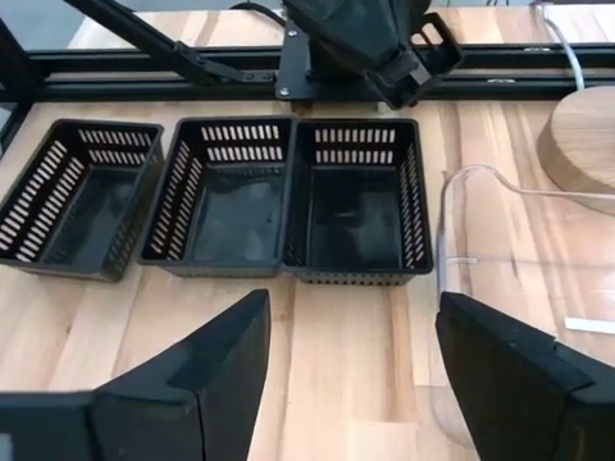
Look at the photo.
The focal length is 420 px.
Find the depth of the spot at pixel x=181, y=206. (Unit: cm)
38.0 centimeters
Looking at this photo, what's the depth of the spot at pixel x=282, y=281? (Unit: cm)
35.6 centimeters
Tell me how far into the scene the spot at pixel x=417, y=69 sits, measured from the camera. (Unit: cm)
25.8 centimeters
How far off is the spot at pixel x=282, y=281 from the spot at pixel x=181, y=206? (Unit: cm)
11.6 centimeters
